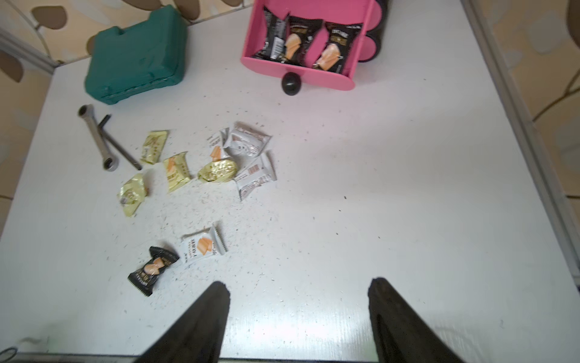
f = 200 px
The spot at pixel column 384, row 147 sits 36 cm from the camera.
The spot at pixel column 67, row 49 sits 62 cm from the camera.
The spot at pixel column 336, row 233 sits 34 cm from the camera.
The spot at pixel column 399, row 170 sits 35 cm from the camera.
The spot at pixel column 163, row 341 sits 6 cm from the camera.
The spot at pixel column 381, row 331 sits 8 cm from the camera.
